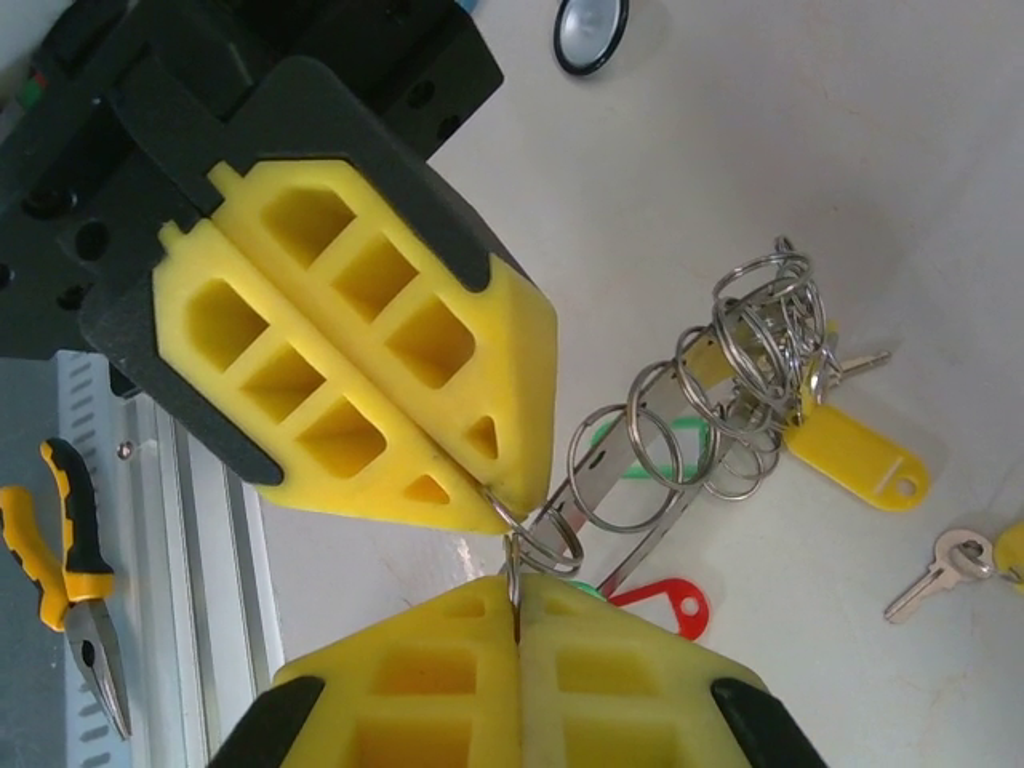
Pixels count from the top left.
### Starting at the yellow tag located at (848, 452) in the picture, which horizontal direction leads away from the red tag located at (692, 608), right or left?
right

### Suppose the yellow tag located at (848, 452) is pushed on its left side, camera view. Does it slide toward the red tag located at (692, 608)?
no

